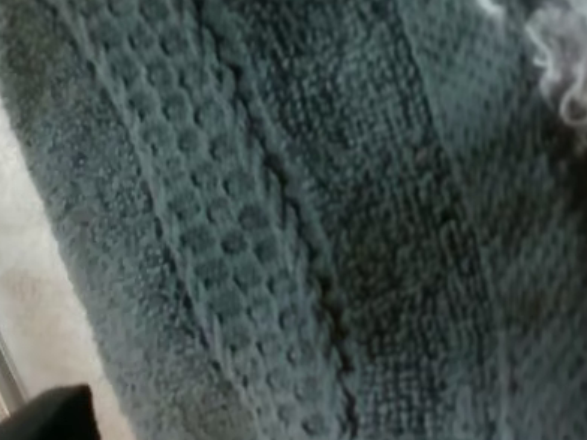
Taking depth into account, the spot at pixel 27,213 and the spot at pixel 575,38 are 30.6 cm apart.
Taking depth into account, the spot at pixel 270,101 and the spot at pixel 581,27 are 4.4 cm apart.
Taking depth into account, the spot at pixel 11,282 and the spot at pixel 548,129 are 39.8 cm apart.
